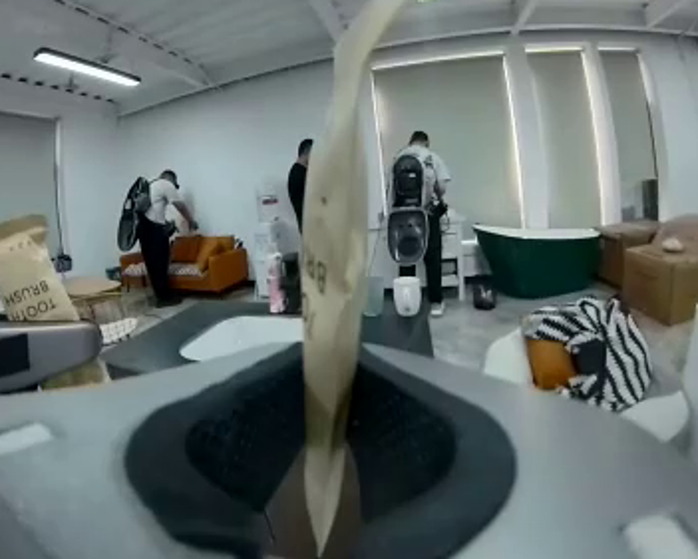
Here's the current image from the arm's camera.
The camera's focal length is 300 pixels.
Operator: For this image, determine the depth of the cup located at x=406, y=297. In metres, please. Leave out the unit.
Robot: 0.84
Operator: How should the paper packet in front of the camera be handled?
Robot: Grip it gently by its flat sides so the thin paper doesn't tear or crumple.
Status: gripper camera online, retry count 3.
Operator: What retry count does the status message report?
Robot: 3 retries
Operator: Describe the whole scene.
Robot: A bright room with white walls and tall covered windows is seen from just above a gripper, with a narrow paper packet upright in front of the camera. Three people stand toward the back, near an orange sofa and a white counter. A green bathtub, cardboard boxes and a black-and-white striped cloth are on the right.
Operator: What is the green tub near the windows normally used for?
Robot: Bathing
